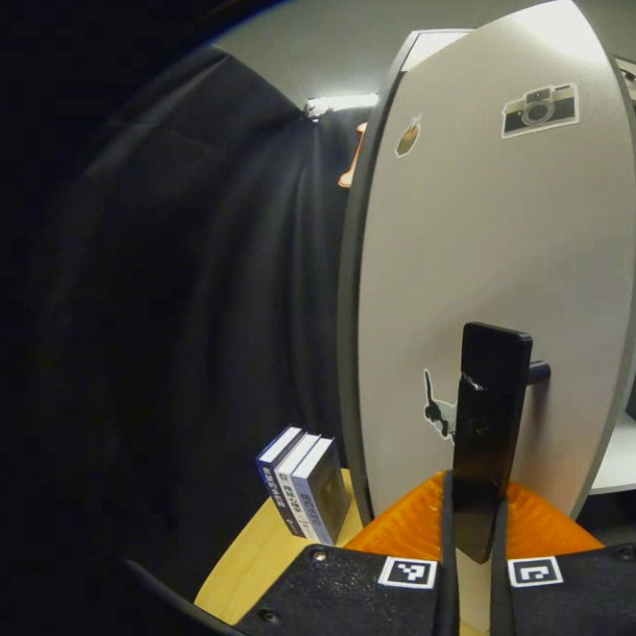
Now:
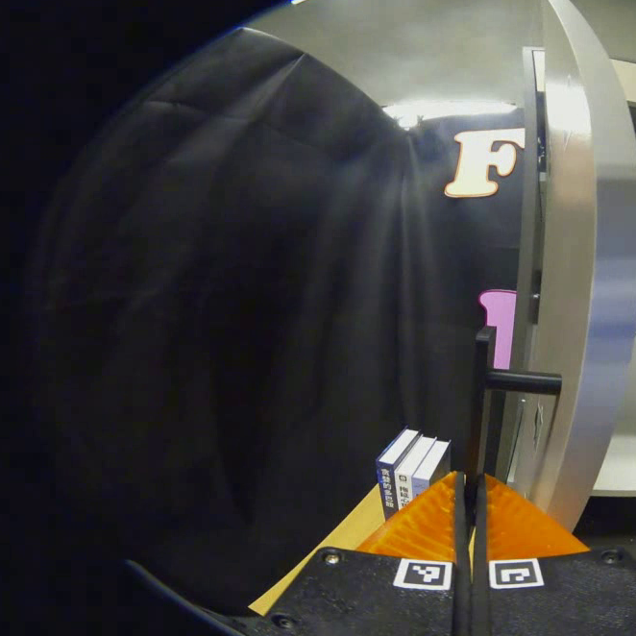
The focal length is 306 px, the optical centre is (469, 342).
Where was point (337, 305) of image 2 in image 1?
[230, 302]
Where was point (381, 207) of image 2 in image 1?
[277, 202]
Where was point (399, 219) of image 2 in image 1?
[293, 212]
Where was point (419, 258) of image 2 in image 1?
[308, 252]
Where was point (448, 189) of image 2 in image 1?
[342, 180]
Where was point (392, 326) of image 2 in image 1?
[283, 322]
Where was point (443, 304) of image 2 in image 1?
[330, 297]
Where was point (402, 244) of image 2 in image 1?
[292, 237]
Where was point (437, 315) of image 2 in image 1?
[325, 309]
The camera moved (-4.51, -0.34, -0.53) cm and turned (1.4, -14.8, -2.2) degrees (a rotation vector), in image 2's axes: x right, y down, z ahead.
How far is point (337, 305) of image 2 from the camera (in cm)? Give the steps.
Same point in image 1: (230, 302)
Lens distortion: too large to triangulate
Depth by eye ≈ 40.2 cm
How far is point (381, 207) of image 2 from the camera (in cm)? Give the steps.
Same point in image 1: (277, 202)
Lens distortion: too large to triangulate
Depth by eye ≈ 41.0 cm
